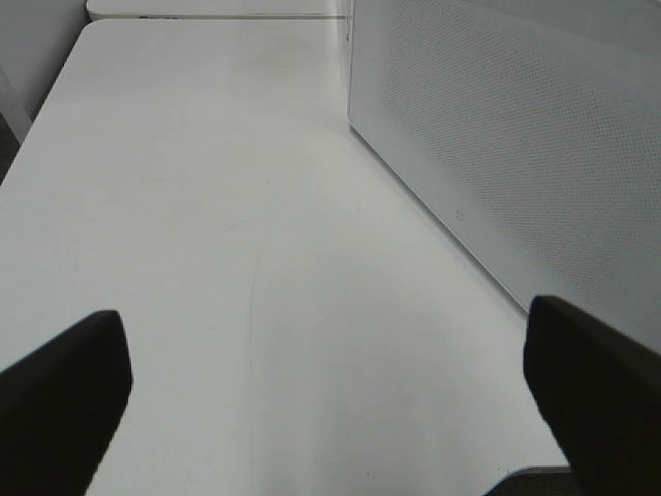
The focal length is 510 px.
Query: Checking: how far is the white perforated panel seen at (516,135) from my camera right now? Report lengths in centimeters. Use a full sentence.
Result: The white perforated panel seen at (516,135) is at a depth of 33.7 cm.
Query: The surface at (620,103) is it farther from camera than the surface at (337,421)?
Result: no
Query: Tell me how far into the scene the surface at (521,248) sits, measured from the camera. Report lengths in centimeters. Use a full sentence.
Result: The surface at (521,248) has a depth from the camera of 37.7 cm.
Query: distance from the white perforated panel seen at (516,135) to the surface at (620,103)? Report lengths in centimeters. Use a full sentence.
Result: The actual distance between the white perforated panel seen at (516,135) and the surface at (620,103) is close to 7.7 cm.
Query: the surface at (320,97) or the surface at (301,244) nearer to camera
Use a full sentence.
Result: Depth-wise, of the surface at (320,97) and the surface at (301,244), the nearer is the surface at (301,244).
